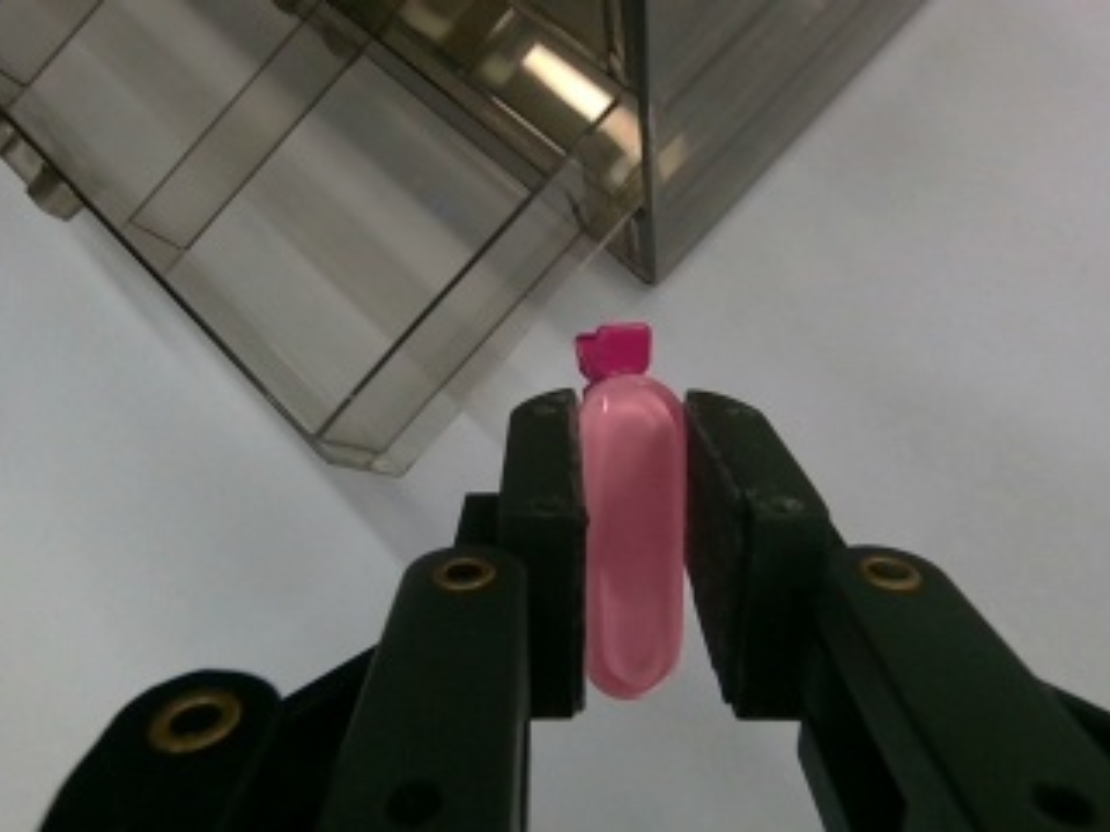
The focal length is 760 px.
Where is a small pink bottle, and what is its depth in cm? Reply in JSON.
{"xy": [629, 414], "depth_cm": 9.4}
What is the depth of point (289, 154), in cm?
21.7
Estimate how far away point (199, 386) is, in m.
0.205
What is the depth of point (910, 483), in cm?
17.3
